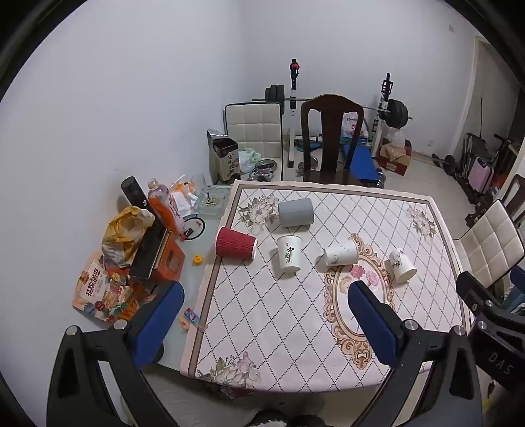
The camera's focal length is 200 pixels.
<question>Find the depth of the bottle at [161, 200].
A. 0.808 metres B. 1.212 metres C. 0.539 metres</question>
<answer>C</answer>
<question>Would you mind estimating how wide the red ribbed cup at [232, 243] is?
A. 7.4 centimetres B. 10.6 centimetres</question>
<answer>A</answer>
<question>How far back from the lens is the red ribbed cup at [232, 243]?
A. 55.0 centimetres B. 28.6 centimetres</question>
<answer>A</answer>
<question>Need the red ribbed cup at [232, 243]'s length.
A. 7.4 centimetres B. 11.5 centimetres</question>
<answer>B</answer>
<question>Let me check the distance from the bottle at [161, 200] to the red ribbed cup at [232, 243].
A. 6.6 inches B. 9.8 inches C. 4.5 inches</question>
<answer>B</answer>
